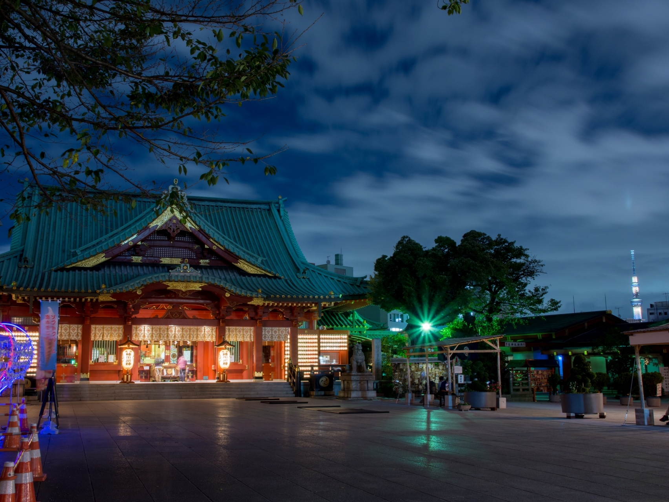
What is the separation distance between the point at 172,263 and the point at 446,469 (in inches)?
990

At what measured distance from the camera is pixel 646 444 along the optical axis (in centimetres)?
1200

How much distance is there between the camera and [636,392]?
1058 inches

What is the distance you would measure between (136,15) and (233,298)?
23.0 meters

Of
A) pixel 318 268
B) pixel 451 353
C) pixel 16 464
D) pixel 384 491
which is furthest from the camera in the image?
pixel 318 268

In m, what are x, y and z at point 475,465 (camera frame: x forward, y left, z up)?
(9.30, -2.17, -3.31)

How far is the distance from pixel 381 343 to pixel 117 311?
15.6 metres

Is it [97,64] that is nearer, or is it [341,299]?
[97,64]

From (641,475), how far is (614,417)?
1108 cm

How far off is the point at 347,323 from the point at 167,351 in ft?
34.9

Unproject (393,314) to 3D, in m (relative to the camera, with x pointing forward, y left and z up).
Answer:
(75.48, -7.41, -7.99)

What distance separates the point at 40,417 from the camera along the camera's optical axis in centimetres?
1382

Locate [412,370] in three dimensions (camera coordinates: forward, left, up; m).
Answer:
(28.21, -3.65, -5.57)

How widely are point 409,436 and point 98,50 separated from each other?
967cm

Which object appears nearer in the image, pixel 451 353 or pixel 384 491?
pixel 384 491

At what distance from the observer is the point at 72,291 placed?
2719 centimetres

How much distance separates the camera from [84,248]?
3036cm

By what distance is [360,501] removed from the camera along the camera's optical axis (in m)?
6.94

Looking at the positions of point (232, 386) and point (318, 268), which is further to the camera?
point (318, 268)

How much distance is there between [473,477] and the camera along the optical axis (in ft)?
27.5

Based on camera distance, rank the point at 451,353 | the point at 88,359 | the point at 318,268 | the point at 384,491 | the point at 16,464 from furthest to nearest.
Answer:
the point at 318,268
the point at 88,359
the point at 451,353
the point at 384,491
the point at 16,464

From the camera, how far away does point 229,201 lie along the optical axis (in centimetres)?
3926

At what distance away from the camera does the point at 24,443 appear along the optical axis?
6.31m
